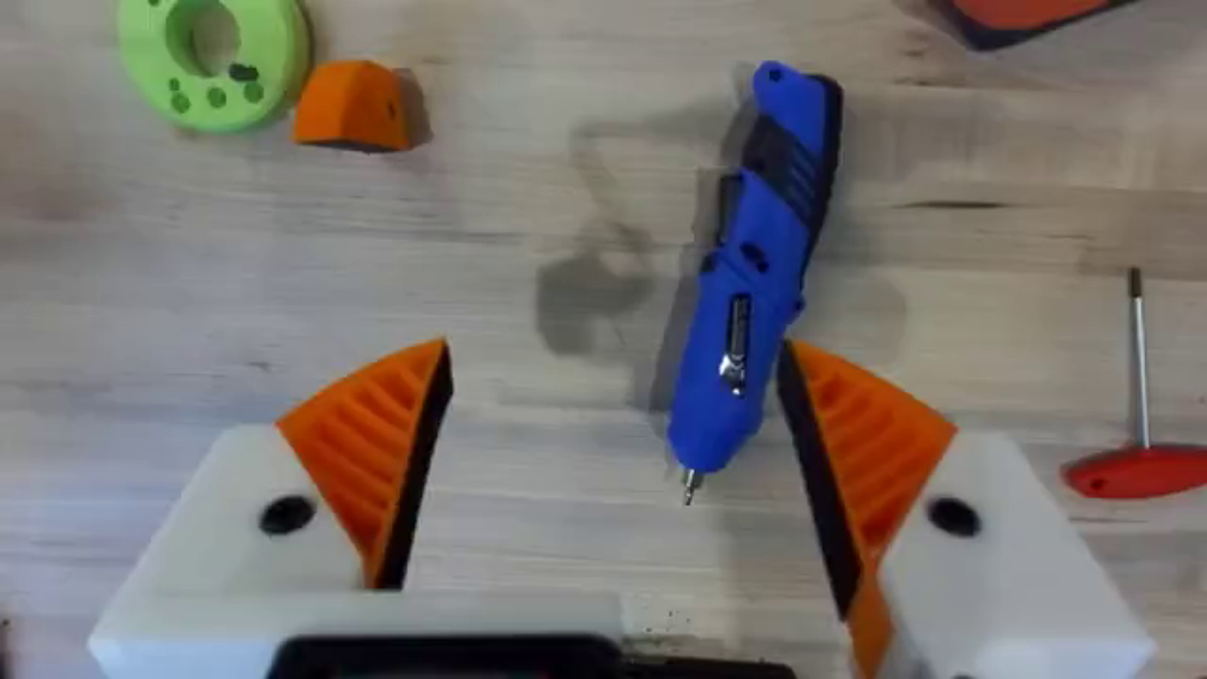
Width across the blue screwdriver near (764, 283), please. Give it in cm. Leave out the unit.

5.2

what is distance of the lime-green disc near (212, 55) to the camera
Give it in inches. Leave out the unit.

13.9

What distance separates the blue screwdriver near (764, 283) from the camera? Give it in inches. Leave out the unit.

13.0

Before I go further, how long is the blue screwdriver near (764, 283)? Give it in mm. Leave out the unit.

201

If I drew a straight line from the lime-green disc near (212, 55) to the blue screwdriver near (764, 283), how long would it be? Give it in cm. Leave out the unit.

30.4

